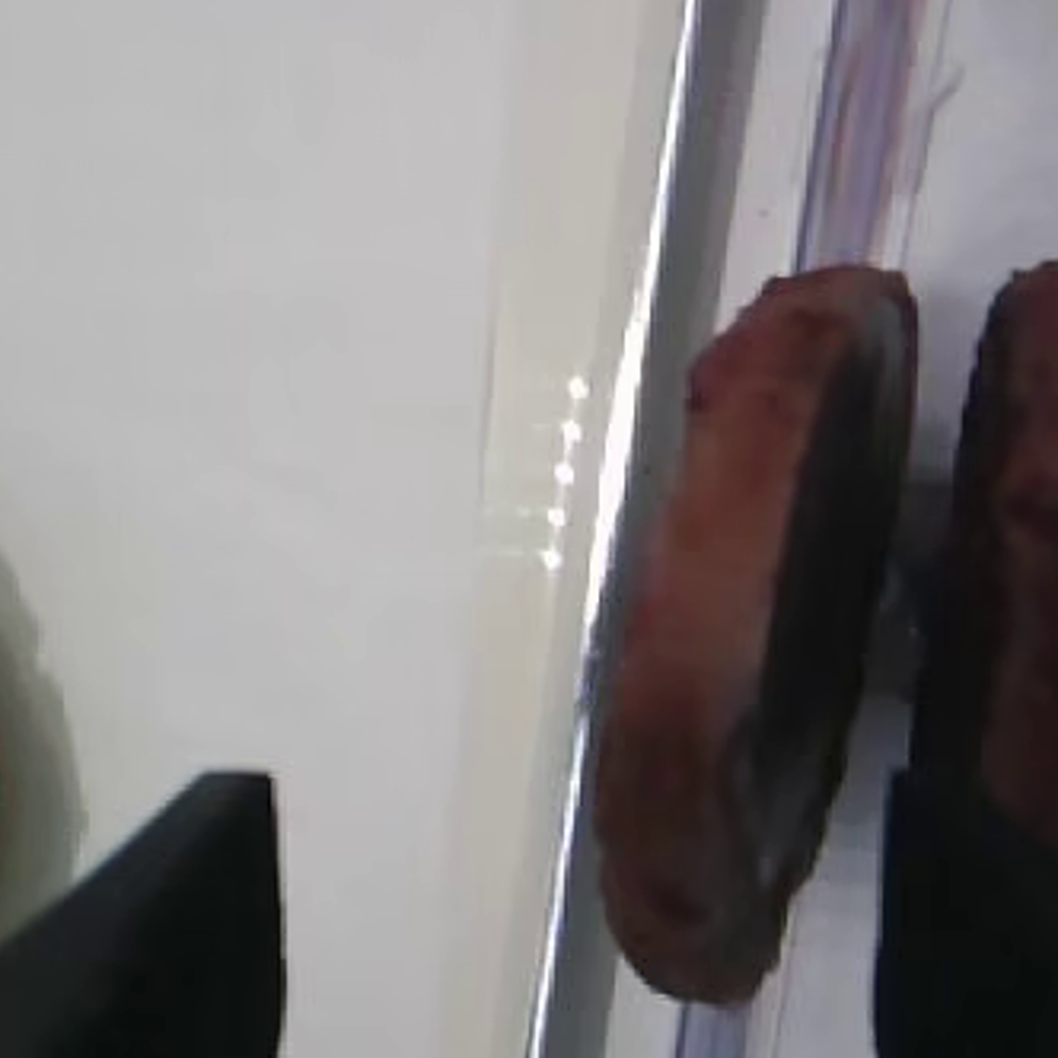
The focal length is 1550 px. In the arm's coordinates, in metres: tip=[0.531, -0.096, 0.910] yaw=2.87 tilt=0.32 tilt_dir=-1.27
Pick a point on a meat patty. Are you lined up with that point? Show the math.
Meat patty: pixel (747, 632)
Where the gripper would land: (638, 852)
Gap right in the picture ≈ 0.010 m
Gap up in the picture ≈ 0.023 m
Picture right, in the arm's axes = (cos(yaw), sin(yaw)) = (cos(2.87), sin(2.87)) = (-0.963, 0.268)
Picture up, in the arm's axes = (-sin(yaw), cos(yaw)) = (-0.268, -0.963)
Move = gap right × picture right + gap up × picture up = 0.010 × (-0.963, 0.268) + 0.023 × (-0.268, -0.963) = (-0.016, -0.019) m
Target = tip + move = (0.531, -0.096) + (-0.016, -0.019) = (0.515, -0.115) m
Distance to move = √((-0.016)² + (-0.019)²) = 0.025 m
Lined up (within 0.02 m)? 0.025 ≥ 0.02, so no
